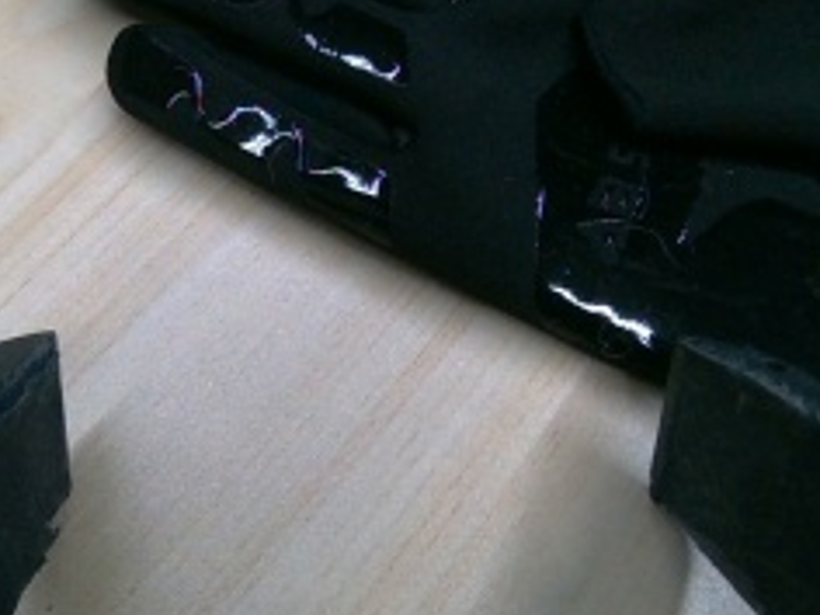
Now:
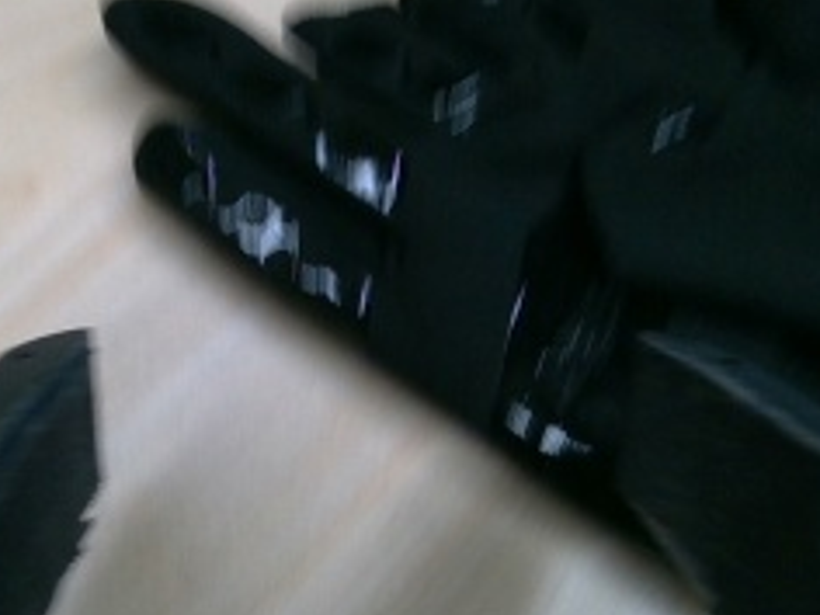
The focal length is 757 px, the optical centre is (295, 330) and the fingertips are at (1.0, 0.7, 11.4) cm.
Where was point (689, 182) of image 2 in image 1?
[698, 30]
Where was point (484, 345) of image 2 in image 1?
[514, 228]
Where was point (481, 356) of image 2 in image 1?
[512, 239]
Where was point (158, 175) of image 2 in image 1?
[139, 99]
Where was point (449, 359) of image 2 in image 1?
[477, 241]
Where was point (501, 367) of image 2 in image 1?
[535, 248]
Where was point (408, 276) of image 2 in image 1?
[422, 167]
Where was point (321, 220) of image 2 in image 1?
[322, 122]
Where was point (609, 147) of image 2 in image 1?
[609, 5]
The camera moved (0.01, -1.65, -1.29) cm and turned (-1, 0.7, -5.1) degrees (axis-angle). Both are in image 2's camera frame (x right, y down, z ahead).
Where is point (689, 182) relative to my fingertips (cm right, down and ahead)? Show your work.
Same point in image 1: (698, 30)
Lens distortion: small
With the camera's turn undone = (698, 30) rotated by (1, -0.7, 5.1) degrees = (714, 53)
Shift in y = 53 − 182 = -129 px
Pixels from centre = 53 − 330 = -277 px
Depth = (focal length × move down − pixels from centre × move ahead) / shift = (757 × (-1.65) − (-277) × (-1.29)) / (-129) = (-1249.05 − 357.33) / (-129) = -1606.38 / (-129) = 12.5 cm
Right of the camera = (x − centre x) × depth / focal length = (689 − 295) × 12.5 / 757 = 6.5 cm
Down from the camera = (y − centre y) × depth / focal length = (182 − 330) × 12.5 / 757 = -2.4 cm
Offset = (right, down, depth) − fingertips = (6.5, -2.4, 12.5) − (1.0, 0.7, 11.4) = (5.5, -3.1, 1.1) cm
If I closed now, would that point be between the fingertips? no
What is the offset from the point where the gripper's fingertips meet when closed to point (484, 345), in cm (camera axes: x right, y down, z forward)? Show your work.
Same point in image 1: (514, 228)
Lens distortion: small
With the camera's turn undone = (514, 228) rotated by (1, -0.7, 5.1) degrees = (513, 234)
Shift in y = 234 − 345 = -111 px
Pixels from centre = 234 − 330 = -96 px
Depth = (focal length × move down − pixels from centre × move ahead) / shift = (757 × (-1.65) − (-96) × (-1.29)) / (-111) = (-1249.05 − 123.84) / (-111) = -1372.89 / (-111) = 12.4 cm
Right of the camera = (x − centre x) × depth / focal length = (484 − 295) × 12.4 / 757 = 3.1 cm
Down from the camera = (y − centre y) × depth / focal length = (345 − 330) × 12.4 / 757 = 0.2 cm
Offset = (right, down, depth) − fingertips = (3.1, 0.2, 12.4) − (1.0, 0.7, 11.4) = (2.1, -0.5, 1.0) cm
If I closed now, would that point be between the fingertips? maybe
